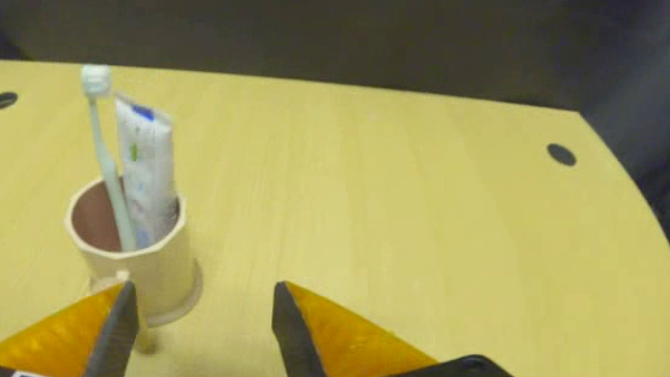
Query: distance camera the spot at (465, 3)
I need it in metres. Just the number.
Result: 0.493
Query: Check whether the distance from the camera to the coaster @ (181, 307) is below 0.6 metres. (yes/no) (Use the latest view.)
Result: Yes
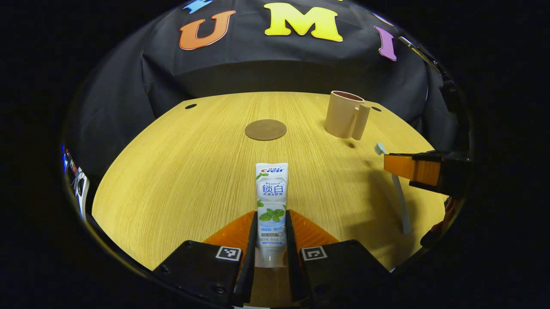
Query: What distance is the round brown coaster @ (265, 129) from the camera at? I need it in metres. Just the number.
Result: 0.267
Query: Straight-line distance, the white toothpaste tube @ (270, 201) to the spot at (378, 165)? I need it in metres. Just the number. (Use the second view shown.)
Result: 0.204
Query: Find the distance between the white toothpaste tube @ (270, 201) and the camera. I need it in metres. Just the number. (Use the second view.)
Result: 0.129
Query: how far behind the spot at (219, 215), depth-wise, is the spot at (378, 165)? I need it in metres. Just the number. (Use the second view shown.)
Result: 0.056
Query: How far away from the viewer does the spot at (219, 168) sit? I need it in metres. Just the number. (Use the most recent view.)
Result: 0.191
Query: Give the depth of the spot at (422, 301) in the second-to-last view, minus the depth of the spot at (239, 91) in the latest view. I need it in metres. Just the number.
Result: -0.174
